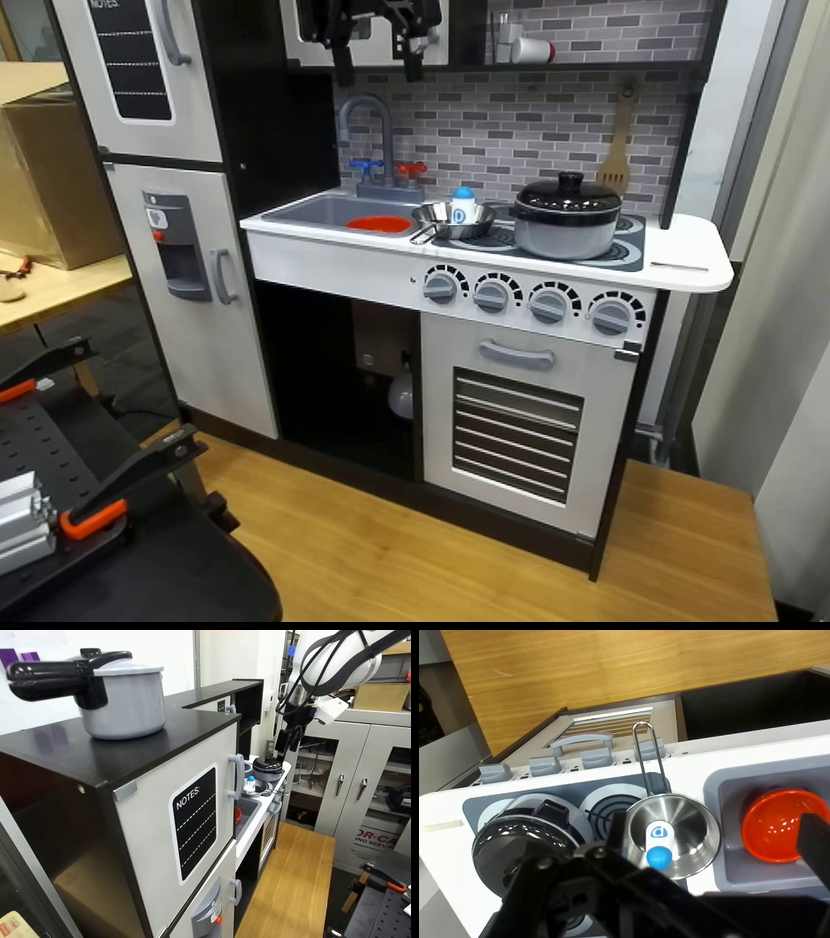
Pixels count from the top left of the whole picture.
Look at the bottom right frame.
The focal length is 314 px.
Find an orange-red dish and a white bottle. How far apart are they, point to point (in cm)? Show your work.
Orange-red dish: at (771, 822), depth ≈ 43.2 cm
White bottle: at (660, 837), depth ≈ 34.8 cm
Offset in the image plane ≈ 15.4 cm
Depth offset = 43.2 − 34.8 = 8.4 cm
Straight-line distance = √(offset in the image plane² + depth offset²) = √(15.4² + 8.4²) = 17.5 cm
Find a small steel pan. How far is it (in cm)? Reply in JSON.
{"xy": [696, 818], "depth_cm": 37.3}
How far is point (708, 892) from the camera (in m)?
0.429
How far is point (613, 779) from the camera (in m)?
0.357
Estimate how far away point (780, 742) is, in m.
0.337
